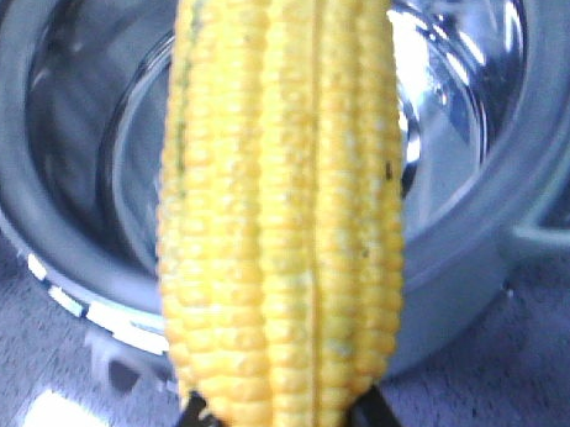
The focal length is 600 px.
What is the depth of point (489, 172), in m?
0.197
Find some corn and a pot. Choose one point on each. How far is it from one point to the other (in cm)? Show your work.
Corn: pixel (280, 236), depth: about 10.0 cm
Pot: pixel (58, 94), depth: about 28.2 cm
Offset in the image plane: about 12.4 cm
Depth offset = 28.2 - 10.0 = 18.2 cm
Distance = sqrt(offset in the image plane^2 + depth offset^2) = sqrt(12.4^2 + 18.2^2) = 22.0 cm
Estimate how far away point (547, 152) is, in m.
0.196
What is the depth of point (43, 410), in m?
0.337
